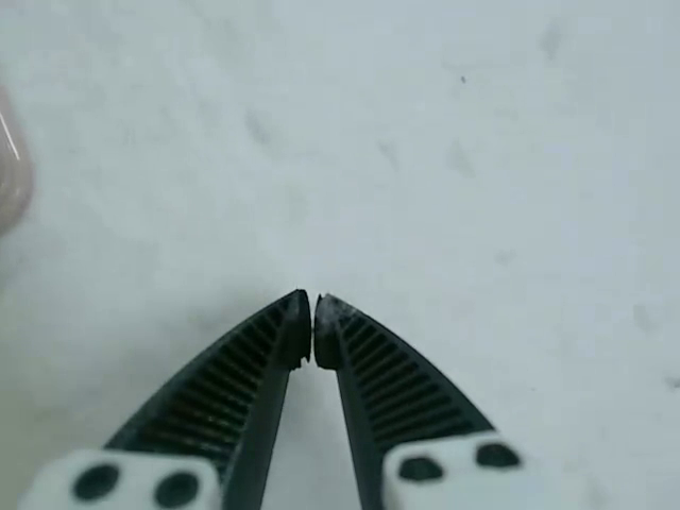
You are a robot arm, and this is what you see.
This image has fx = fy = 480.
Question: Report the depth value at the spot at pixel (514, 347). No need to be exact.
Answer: Around 7in.

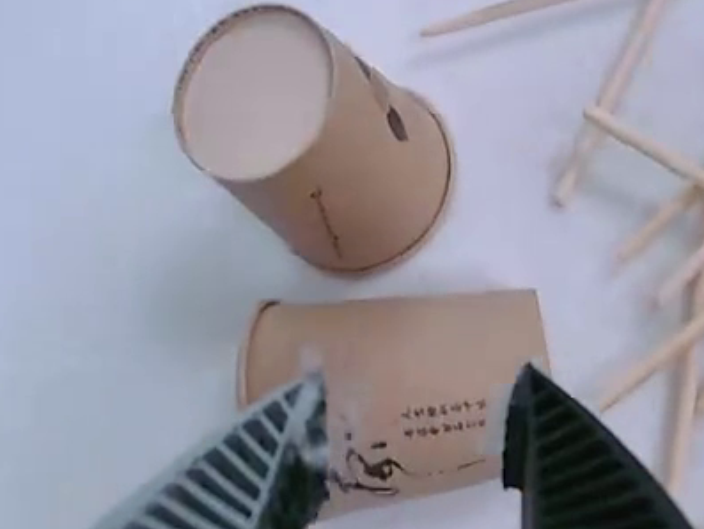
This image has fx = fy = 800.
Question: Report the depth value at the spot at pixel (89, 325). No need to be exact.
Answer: Around 12in.

